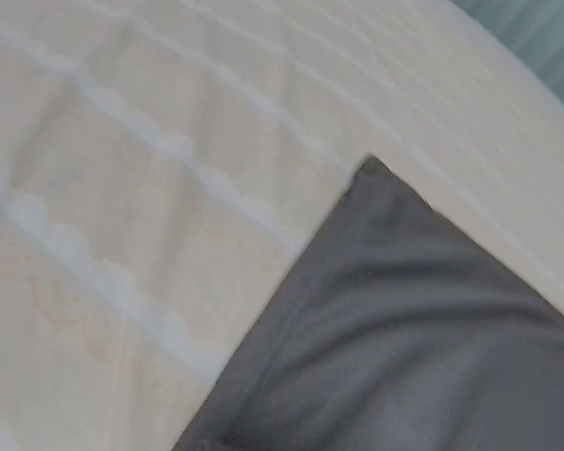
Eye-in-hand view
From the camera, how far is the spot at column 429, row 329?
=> 16.8 centimeters.
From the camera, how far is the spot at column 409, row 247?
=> 19.8 centimeters.
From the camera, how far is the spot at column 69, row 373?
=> 11.2 centimeters.
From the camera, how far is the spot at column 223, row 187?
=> 18.8 centimeters.
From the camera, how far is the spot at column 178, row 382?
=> 12.3 centimeters.
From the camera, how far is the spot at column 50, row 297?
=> 12.7 centimeters.
